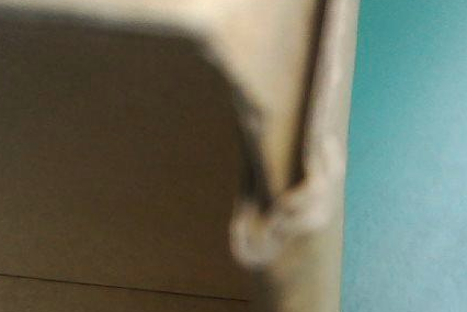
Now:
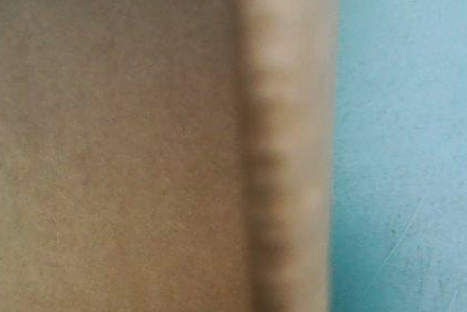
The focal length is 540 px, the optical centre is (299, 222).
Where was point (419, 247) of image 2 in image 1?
out of view
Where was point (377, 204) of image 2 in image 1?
[462, 197]
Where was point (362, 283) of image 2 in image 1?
[423, 263]
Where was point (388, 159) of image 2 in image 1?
out of view
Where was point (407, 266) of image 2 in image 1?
out of view
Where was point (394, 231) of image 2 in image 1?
out of view
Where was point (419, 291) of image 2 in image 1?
out of view
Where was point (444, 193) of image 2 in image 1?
out of view
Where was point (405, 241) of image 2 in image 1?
out of view
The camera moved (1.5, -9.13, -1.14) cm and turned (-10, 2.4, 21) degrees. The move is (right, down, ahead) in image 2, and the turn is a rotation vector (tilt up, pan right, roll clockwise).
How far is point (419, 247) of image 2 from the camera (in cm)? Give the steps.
Same point in image 1: out of view, so can't triangulate
Depth ≈ 32.2 cm
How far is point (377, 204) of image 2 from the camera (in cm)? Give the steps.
Same point in image 1: (462, 197)
Lens distortion: small
Corrected for the turn = (462, 197) rotated by (10, -2.4, -21) degrees = (405, 49)
Shift in y = 49 − 204 = -155 px
Pixels from centre = 49 − 222 = -173 px
Depth = (focal length × move down − pixels from centre × move ahead) / shift = (540 × (-9.13) − (-173) × (-1.14)) / (-155) = (-4930.2 − 197.22) / (-155) = -5127.42 / (-155) = 33.1 cm
